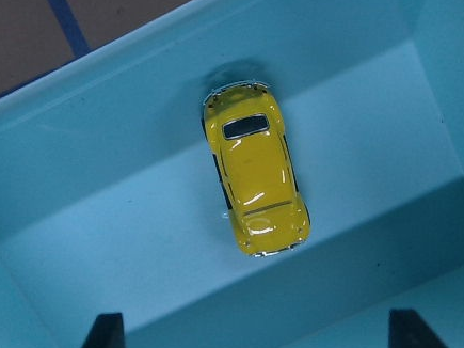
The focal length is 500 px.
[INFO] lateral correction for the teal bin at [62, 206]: left
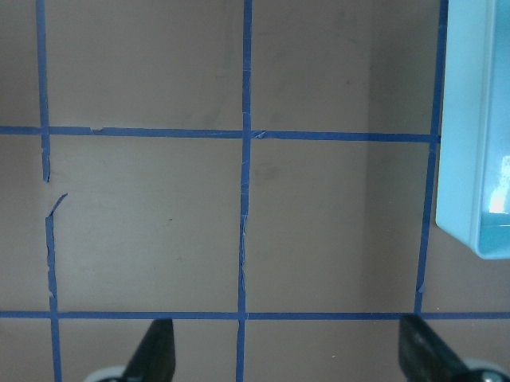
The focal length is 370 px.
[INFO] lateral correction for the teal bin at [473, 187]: right
